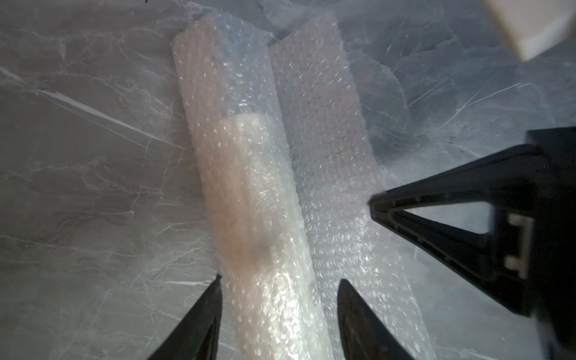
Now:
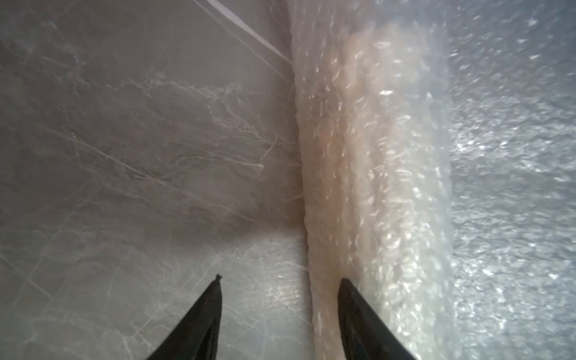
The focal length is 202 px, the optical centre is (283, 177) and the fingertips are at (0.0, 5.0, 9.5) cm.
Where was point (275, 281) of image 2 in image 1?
[160, 300]
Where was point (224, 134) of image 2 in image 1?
[97, 195]
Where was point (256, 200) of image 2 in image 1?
[133, 239]
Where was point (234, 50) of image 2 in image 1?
[94, 132]
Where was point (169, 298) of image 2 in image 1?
[69, 340]
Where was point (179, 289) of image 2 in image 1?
[77, 330]
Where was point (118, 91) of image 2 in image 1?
[3, 183]
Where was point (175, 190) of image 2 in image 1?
[62, 248]
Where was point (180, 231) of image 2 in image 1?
[71, 281]
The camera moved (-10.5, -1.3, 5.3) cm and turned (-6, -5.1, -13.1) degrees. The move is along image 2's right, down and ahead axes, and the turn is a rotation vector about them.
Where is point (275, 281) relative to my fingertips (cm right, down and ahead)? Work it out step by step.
Match in image 1: (160, 300)
Lens distortion: small
With the camera's turn undone = (160, 300) rotated by (6, 5.1, 13.1) degrees = (169, 242)
Shift in x = 169 − 275 = -106 px
Pixels from centre = 169 − 283 = -114 px
Depth = (focal length × move right − pixels from centre × move ahead) ÷ shift = (202 × (-10.5) − (-114) × 5.3) ÷ (-106) = (-2121 − (-604.2)) ÷ (-106) = -1516.8 ÷ (-106) = 14.3 cm
Right of the camera ≈ -0.6 cm
Down from the camera ≈ 6.9 cm
From the fingertips = (right, down, depth) − fingertips = (-0.6, 6.9, 14.3) − (0.0, 5.0, 9.5) = (-0.6, 1.9, 4.8) cm
Between the fingers? no
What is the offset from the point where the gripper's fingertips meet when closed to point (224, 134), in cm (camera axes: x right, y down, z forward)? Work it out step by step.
Match in image 1: (97, 195)
Lens distortion: small
With the camera's turn undone = (97, 195) rotated by (6, 5.1, 13.1) degrees = (130, 136)
Shift in x = 130 − 224 = -94 px
Pixels from centre = 130 − 283 = -153 px
Depth = (focal length × move right − pixels from centre × move ahead) ÷ shift = (202 × (-10.5) − (-153) × 5.3) ÷ (-94) = (-2121 − (-810.9)) ÷ (-94) = -1310.1 ÷ (-94) = 13.9 cm
Right of the camera ≈ -4.1 cm
Down from the camera ≈ -2.7 cm
From the fingertips = (right, down, depth) − fingertips = (-4.1, -2.7, 13.9) − (0.0, 5.0, 9.5) = (-4.1, -7.7, 4.4) cm
Between the fingers? no
